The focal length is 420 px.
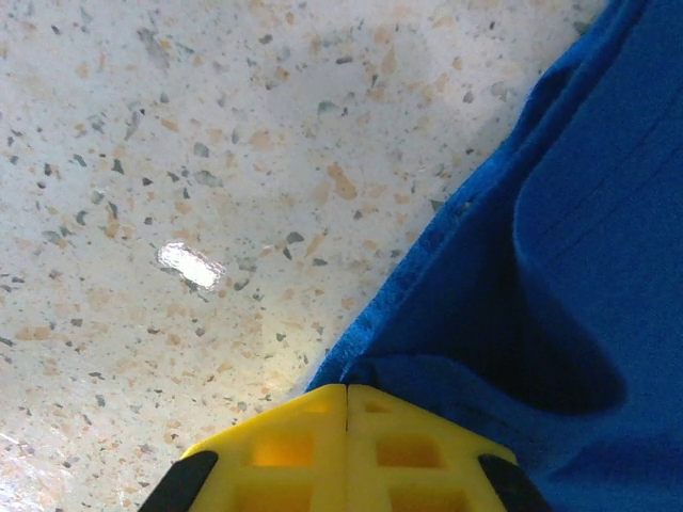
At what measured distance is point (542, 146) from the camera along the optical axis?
7.5cm

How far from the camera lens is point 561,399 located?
8.9 centimetres

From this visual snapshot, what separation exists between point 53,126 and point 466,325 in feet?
0.294

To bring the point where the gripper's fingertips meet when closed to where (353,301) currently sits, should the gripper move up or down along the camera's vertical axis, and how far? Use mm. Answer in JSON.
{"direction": "up", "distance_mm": 24}

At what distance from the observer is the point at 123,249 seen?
8.5 centimetres

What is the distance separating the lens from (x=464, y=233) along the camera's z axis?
0.262 ft

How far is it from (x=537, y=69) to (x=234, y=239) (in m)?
0.065

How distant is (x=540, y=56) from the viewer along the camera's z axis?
7.3 centimetres

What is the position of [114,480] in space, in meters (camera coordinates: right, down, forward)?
(-0.059, 0.059, 0.107)

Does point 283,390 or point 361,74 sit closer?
point 361,74

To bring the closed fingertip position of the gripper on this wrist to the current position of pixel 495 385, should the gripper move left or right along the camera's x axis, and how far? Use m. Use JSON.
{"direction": "right", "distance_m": 0.032}

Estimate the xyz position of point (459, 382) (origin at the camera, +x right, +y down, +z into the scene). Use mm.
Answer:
(25, 27, 87)

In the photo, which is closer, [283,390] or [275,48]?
[275,48]

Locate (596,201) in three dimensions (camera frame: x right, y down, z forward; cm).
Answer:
(4.9, -1.0, 7.9)

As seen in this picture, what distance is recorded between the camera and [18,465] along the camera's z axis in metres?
0.106

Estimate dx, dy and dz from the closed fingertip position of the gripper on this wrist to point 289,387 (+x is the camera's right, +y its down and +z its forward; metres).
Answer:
(-0.013, -0.003, 0.004)

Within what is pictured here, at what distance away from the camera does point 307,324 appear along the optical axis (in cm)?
9.1

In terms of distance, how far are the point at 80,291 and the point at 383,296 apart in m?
0.065

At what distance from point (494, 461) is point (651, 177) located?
0.059 m

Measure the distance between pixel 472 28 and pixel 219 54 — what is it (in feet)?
0.145

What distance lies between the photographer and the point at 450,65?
7.3 centimetres

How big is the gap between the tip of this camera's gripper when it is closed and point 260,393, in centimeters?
2.1

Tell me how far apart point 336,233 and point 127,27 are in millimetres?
52

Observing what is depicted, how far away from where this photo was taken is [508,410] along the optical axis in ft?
0.283

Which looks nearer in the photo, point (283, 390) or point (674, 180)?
point (674, 180)
